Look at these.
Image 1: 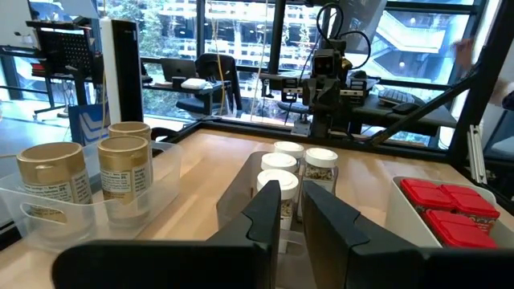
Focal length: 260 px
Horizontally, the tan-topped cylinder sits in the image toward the left.
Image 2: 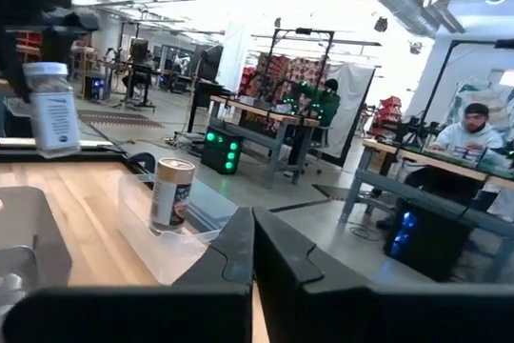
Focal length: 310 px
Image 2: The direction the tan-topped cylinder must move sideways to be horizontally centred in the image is right.
